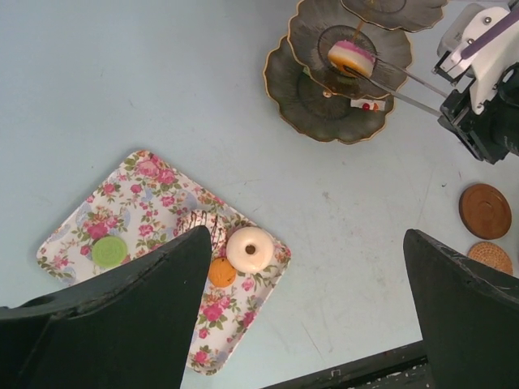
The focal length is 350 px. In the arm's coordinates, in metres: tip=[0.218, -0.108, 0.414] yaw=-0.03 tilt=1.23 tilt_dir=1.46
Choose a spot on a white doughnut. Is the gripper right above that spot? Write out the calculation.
White doughnut: pixel (250, 242)
Where the gripper would land: (246, 294)
Error right in the picture ≈ 0.001 m
Error up in the picture ≈ 0.073 m
Picture right, in the arm's axes = (cos(yaw), sin(yaw)) = (cos(-0.03), sin(-0.03)) = (1.000, -0.030)
Picture up, in the arm's axes = (-sin(yaw), cos(yaw)) = (0.030, 1.000)
Move = error right · picture right + error up · picture up = 0.001 · (1.000, -0.030) + 0.073 · (0.030, 1.000) = (0.003, 0.073) m
New position = tip + move = (0.218, -0.108) + (0.003, 0.073) = (0.221, -0.035) m
Distance to move = √(0.003² + 0.073²) = 0.073 m
Lined up (within 0.02 m)? 0.073 ≥ 0.02, so no
